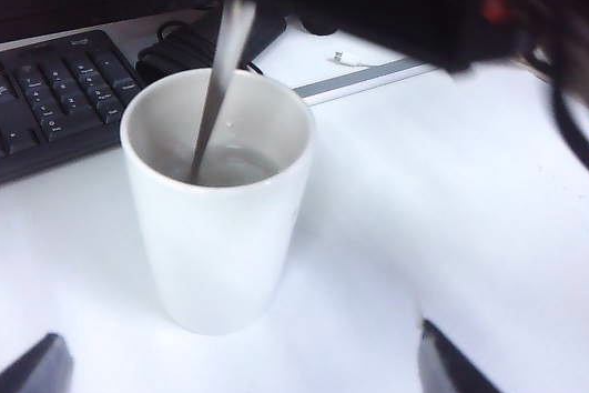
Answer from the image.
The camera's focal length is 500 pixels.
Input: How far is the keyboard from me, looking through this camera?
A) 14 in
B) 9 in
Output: A
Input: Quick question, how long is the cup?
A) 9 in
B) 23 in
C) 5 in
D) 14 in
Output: C
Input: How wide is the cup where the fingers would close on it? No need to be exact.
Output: 3 in
